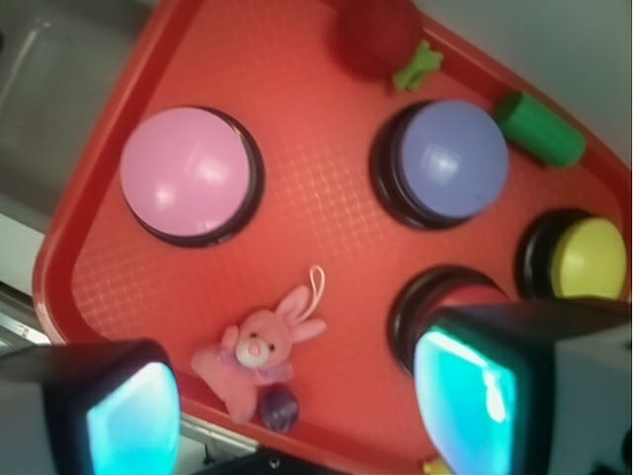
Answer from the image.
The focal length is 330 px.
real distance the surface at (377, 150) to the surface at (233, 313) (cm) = 13.9
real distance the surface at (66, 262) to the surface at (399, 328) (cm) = 21.4
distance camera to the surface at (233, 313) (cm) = 21.1
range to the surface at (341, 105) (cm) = 21.2
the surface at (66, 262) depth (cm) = 19.3
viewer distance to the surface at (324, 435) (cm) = 22.1
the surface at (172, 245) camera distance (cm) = 20.5
